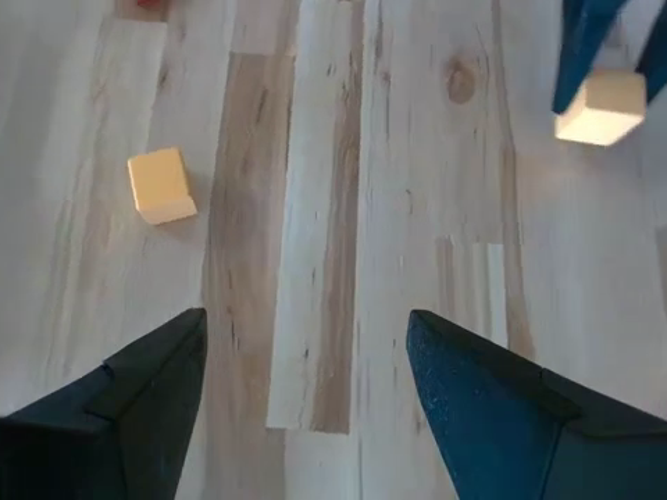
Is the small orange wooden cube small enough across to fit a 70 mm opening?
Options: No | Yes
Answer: Yes
